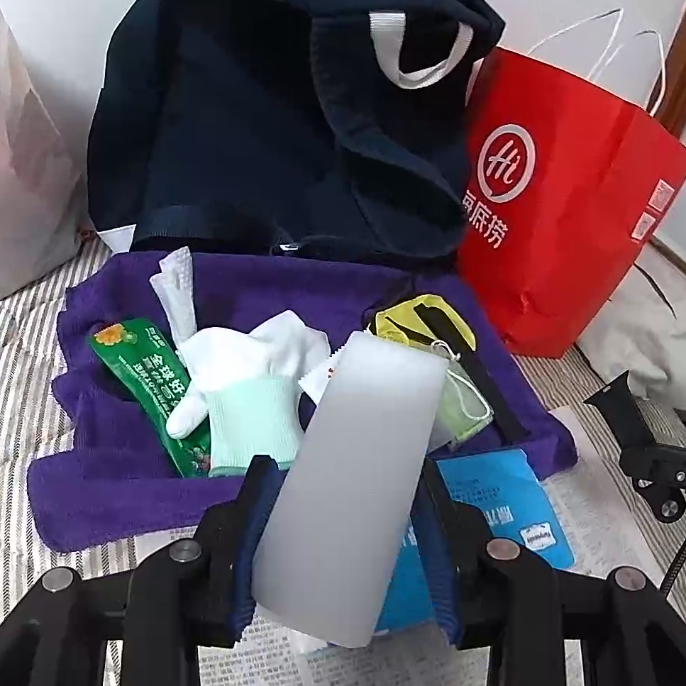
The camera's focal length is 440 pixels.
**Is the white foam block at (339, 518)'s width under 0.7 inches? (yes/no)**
no

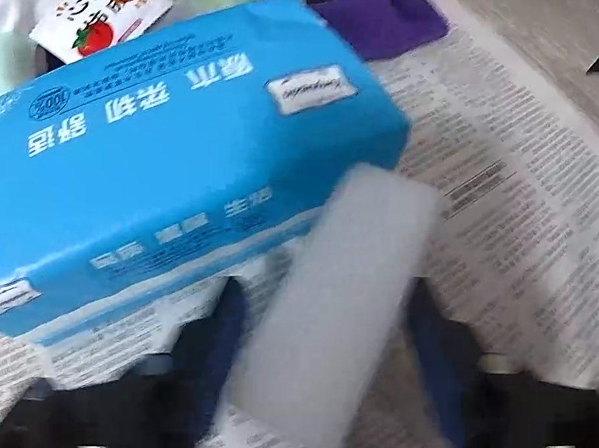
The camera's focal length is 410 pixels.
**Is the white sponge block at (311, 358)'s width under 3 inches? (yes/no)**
yes

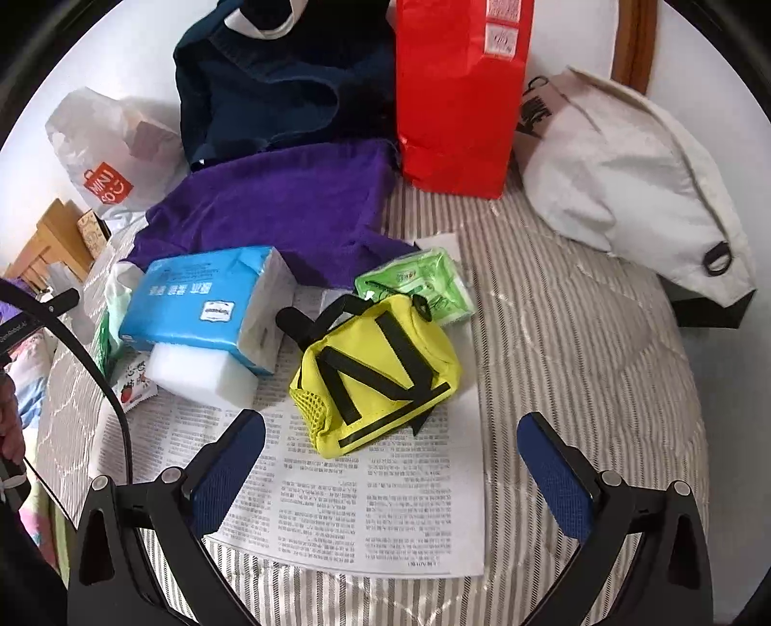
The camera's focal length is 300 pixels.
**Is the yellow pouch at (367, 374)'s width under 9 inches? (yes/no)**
yes

